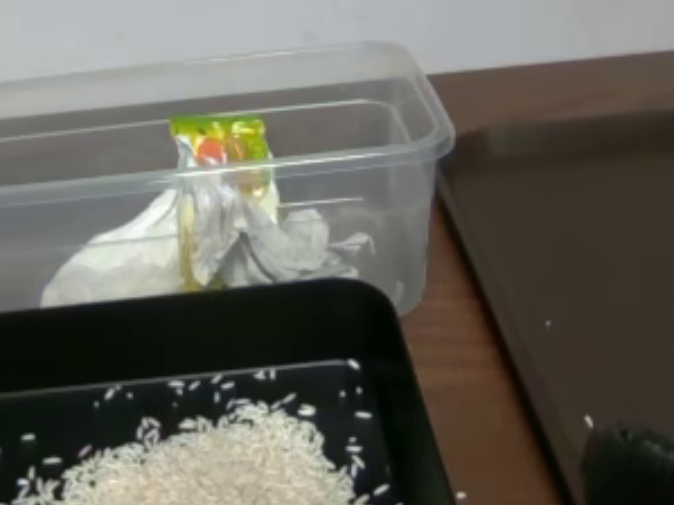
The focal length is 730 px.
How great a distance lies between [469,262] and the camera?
39.7cm

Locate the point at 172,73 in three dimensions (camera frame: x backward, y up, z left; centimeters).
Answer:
(-40.6, 10.3, 9.4)

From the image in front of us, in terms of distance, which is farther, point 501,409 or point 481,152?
point 481,152

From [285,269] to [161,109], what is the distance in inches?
5.58

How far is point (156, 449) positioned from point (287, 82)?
0.214 m

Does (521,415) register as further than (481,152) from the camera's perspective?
No

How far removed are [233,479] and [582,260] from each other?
0.217 m

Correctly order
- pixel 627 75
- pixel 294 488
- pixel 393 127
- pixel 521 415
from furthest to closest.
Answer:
pixel 627 75
pixel 393 127
pixel 521 415
pixel 294 488

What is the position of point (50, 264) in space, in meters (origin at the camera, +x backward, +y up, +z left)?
(-0.316, -0.006, 0.128)

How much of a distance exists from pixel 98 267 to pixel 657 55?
498mm

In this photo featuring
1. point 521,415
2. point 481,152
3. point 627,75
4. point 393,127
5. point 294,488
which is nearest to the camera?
point 294,488

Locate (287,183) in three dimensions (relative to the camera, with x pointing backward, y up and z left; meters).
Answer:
(-0.310, 0.029, 0.022)

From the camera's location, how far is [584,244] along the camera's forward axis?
16.11 inches

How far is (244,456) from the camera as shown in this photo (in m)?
0.295

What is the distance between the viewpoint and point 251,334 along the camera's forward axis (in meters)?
0.333

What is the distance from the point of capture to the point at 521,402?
0.322m

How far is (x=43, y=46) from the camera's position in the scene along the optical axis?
22.28 inches

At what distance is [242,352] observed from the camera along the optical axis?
13.23 inches

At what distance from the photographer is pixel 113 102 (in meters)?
0.410

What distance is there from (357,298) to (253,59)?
161mm

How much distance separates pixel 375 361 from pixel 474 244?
0.365ft

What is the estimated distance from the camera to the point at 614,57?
61.9 cm
